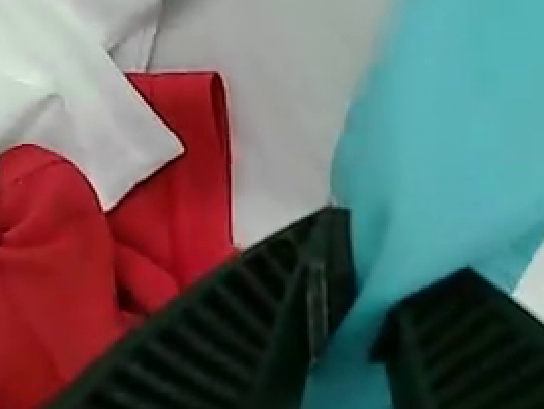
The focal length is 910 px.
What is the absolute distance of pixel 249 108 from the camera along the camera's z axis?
0.872 feet

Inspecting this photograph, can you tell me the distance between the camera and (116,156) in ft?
0.853

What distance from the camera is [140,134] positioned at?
0.259m

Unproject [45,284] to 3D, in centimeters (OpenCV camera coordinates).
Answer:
(-5.1, 1.8, 22.4)

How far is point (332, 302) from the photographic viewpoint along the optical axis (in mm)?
124

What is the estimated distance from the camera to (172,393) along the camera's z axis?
9.6 cm

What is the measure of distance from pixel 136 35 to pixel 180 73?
0.66 inches

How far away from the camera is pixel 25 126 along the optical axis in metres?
0.244

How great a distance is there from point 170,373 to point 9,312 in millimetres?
131

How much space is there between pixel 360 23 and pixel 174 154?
0.063 metres

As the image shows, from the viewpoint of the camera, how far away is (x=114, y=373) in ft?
0.327

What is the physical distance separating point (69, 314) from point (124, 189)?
0.048 m

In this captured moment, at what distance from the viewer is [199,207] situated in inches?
10.45

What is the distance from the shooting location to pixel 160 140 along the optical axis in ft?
0.849

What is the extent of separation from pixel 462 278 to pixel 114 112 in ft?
0.517

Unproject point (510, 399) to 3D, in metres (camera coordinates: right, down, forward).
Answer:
(0.025, 0.020, 0.096)

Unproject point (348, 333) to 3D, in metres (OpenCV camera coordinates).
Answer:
(0.011, 0.018, 0.129)

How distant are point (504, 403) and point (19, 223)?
0.159 m
